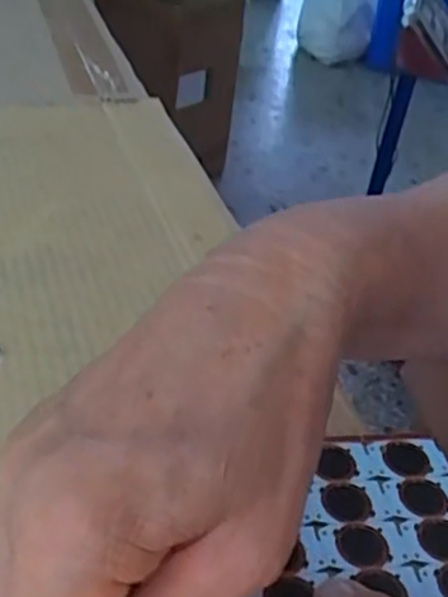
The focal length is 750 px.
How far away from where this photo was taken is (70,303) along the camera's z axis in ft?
1.16

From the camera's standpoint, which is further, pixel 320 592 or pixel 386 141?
pixel 386 141

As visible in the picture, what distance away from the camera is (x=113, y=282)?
37.1cm

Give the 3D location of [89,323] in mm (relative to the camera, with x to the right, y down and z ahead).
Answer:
(-62, 12, 343)

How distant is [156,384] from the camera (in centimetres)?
17.2

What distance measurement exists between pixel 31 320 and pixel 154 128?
22.0cm

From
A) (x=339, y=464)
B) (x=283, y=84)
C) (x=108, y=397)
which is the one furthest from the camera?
(x=283, y=84)

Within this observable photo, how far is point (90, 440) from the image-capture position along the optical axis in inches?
6.45

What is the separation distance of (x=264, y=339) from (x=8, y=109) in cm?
40.0

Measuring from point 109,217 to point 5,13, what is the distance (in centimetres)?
39.2

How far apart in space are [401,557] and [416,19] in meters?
1.14

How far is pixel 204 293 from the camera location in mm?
188

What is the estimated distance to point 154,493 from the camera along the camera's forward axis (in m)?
0.16

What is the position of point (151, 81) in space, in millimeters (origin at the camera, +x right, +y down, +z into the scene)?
(-178, -530, 1833)

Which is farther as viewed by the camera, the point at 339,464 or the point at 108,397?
the point at 339,464

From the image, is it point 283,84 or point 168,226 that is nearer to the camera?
point 168,226

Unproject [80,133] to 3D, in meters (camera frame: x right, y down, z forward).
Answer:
(-0.097, -0.111, 0.500)

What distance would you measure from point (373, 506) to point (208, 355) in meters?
0.13

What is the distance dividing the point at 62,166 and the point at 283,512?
0.33 metres

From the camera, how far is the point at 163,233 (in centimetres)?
40.8

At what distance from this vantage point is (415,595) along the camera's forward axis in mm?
249

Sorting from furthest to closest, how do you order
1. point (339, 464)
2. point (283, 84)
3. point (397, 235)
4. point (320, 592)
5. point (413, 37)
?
point (283, 84), point (413, 37), point (339, 464), point (320, 592), point (397, 235)

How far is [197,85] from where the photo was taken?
1.86 m
